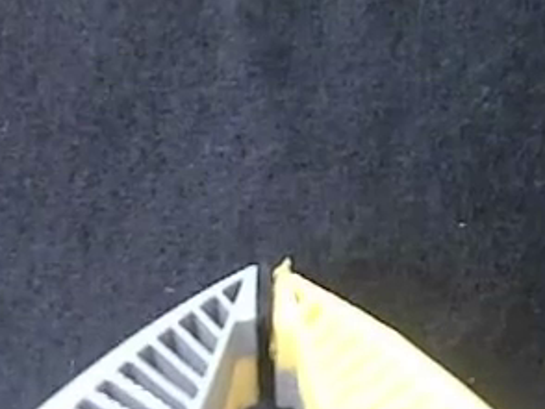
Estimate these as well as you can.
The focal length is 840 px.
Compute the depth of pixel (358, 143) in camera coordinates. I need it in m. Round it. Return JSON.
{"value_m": 0.14}
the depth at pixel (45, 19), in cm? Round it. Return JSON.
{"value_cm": 15}
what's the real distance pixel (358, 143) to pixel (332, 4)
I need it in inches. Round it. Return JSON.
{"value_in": 1}
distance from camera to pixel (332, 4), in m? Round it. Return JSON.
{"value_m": 0.14}
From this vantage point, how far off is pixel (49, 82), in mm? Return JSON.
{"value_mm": 150}
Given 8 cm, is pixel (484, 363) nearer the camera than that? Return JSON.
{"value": false}
